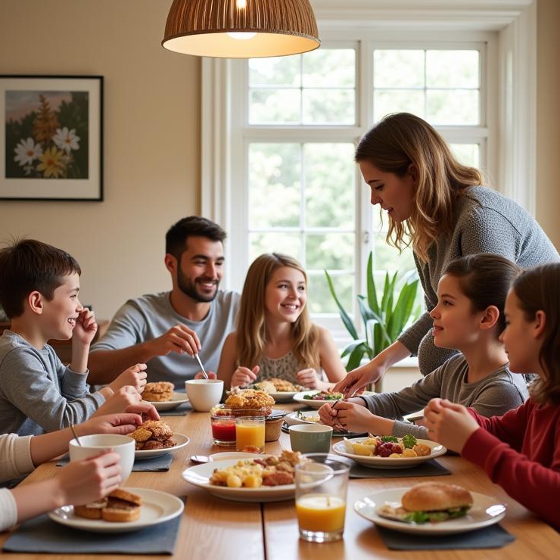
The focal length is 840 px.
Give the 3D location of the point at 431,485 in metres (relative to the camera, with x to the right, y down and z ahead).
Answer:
(0.24, 0.32, 1.32)

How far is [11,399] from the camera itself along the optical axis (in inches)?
79.8

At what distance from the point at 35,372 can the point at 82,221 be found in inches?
92.7

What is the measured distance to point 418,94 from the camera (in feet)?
15.0

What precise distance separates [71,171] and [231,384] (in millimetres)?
1972

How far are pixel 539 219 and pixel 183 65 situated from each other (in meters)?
1.97

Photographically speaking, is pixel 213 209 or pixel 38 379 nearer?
pixel 38 379

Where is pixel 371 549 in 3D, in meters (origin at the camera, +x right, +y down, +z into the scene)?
(0.13, 0.39, 1.20)

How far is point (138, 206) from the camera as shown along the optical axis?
14.1 feet

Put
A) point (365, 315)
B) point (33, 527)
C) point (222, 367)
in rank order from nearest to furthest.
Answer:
point (33, 527), point (222, 367), point (365, 315)

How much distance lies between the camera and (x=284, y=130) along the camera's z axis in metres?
4.50

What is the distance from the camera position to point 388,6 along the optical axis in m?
4.31

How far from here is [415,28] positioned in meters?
4.47

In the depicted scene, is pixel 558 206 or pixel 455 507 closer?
pixel 455 507

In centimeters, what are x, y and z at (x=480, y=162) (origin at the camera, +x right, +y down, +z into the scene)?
(108, -63, 460)

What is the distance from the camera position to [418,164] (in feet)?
7.69

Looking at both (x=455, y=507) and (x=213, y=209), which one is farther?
(x=213, y=209)

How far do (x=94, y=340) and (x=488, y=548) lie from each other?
305 centimetres

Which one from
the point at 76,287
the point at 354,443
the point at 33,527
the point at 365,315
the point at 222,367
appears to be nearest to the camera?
the point at 33,527

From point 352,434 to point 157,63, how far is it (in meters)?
2.81

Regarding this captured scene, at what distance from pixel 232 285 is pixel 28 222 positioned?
1.09 m

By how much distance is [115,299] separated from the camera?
4.30 meters

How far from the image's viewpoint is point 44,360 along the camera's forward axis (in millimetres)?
2178
